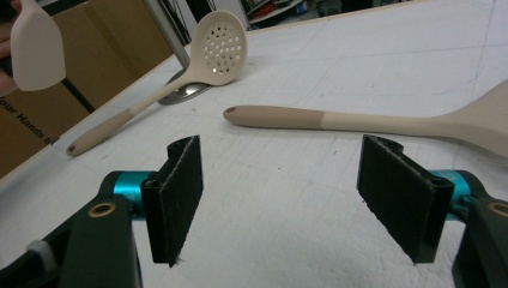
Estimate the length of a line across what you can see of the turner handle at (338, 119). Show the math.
True size ~ 18.6 cm
Edges: (223, 114), (437, 125)
Apparent size = sqrt((437 - 223)**2 + (125 - 114)**2) = 214 px
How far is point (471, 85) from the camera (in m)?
0.194
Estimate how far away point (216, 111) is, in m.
0.328
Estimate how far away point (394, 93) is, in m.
0.222
